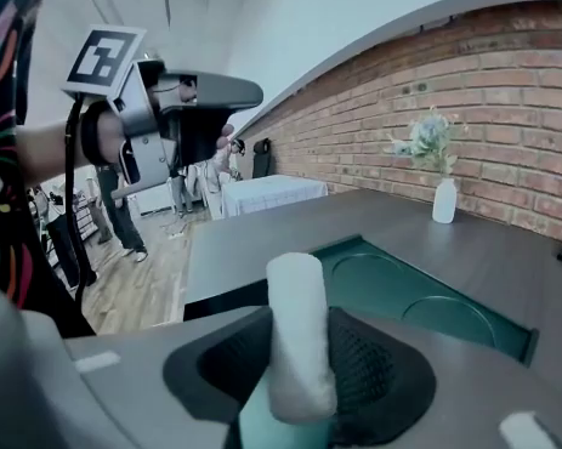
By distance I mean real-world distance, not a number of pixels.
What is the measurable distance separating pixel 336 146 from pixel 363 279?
0.963 metres

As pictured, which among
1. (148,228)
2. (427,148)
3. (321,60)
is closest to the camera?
(427,148)

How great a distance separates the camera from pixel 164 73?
0.375 feet

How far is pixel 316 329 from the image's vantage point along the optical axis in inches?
3.95

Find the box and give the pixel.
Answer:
(461, 317)

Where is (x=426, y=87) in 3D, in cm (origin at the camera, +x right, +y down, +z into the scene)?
(49.7, -47.9, 42.1)

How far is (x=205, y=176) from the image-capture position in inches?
91.21

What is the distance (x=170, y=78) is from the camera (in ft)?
0.395

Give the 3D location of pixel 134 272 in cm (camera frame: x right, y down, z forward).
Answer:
(-157.7, 51.7, 167.6)

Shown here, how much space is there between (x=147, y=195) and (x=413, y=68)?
4.902 m

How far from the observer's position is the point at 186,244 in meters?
2.218

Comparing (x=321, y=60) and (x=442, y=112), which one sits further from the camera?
(x=321, y=60)

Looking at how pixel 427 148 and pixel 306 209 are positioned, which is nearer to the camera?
pixel 427 148

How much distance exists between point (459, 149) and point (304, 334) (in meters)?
0.699

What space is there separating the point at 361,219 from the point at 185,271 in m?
1.709

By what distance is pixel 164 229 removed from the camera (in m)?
2.850

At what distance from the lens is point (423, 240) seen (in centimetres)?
34.5

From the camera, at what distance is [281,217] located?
1.993ft
